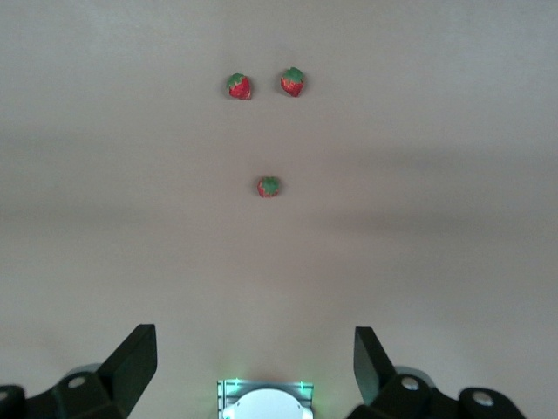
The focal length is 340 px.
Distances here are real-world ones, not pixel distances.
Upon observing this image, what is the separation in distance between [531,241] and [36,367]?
37.46 inches

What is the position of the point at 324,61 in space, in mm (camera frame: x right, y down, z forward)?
(59, -203, 457)

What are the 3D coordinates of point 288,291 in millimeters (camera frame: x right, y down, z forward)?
(12, 142, 598)

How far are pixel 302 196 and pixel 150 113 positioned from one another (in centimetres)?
25.5

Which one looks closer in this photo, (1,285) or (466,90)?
(466,90)

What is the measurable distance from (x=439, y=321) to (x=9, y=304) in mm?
791

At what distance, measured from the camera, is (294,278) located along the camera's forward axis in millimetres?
589

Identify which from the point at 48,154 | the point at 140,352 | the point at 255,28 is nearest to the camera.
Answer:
the point at 140,352

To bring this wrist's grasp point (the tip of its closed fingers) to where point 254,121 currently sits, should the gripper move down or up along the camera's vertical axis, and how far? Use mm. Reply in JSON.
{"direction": "up", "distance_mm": 188}

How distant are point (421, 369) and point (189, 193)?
566mm

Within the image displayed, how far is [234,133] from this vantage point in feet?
1.621

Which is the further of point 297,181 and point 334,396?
point 334,396

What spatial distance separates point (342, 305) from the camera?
610 millimetres

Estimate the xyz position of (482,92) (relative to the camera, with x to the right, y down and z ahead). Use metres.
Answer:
(0.284, -0.168, 0.472)

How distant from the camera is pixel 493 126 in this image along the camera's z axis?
1.607ft

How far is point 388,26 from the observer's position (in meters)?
0.441

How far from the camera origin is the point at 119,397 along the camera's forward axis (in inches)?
4.55

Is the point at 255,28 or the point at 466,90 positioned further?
the point at 466,90

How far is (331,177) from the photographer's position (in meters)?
0.519

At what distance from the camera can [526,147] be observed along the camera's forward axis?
0.502 meters

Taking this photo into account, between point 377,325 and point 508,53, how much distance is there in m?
0.478

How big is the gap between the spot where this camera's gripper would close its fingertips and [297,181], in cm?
37.4

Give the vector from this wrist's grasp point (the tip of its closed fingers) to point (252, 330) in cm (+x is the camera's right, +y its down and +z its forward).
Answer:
(-4.3, 16.4, 46.8)

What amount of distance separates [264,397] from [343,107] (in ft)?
1.845

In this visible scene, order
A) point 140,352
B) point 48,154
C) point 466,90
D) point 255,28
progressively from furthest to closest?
point 48,154
point 466,90
point 255,28
point 140,352

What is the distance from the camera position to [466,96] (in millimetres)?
474

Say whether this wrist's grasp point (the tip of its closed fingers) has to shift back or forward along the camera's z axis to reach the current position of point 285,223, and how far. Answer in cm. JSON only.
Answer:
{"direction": "forward", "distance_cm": 38.4}
